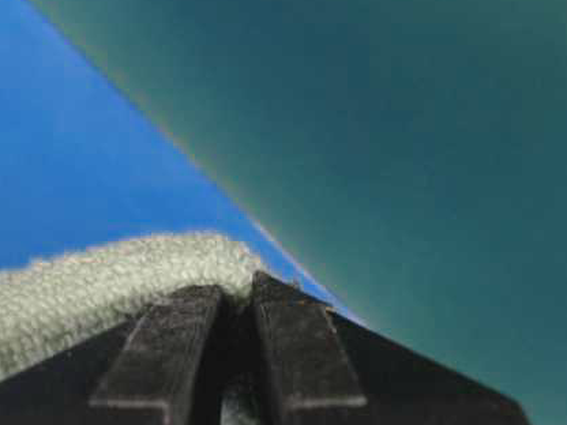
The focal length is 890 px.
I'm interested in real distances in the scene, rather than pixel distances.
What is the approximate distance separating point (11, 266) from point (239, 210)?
12.0 cm

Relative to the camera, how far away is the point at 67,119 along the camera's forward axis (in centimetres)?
47.4

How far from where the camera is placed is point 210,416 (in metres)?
0.116

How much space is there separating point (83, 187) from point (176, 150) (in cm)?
5.4

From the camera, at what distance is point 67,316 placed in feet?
0.456

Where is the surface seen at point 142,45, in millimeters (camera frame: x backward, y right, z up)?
(-450, -71, 84)

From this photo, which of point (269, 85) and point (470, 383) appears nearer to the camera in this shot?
point (470, 383)

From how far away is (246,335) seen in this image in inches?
5.75

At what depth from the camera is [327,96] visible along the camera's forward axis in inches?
14.98

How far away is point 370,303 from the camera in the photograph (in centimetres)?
45.2

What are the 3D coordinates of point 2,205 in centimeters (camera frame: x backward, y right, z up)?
(-44.2, -14.1, 0.4)

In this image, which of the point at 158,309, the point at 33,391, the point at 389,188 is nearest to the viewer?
the point at 33,391

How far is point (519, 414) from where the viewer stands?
0.085 m

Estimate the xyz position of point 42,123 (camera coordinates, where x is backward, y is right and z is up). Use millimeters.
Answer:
(-469, -128, 47)

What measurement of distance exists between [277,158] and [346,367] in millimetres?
337

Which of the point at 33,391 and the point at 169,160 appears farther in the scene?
the point at 169,160

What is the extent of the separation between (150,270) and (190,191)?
1.068 ft

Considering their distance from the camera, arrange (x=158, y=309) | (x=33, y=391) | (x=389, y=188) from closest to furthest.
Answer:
(x=33, y=391)
(x=158, y=309)
(x=389, y=188)

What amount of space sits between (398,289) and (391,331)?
3.2cm

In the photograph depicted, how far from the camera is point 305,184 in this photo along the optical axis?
0.432 m

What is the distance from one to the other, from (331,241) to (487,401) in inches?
14.02

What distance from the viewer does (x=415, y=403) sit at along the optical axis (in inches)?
3.46

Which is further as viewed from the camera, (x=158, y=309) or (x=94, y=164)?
(x=94, y=164)
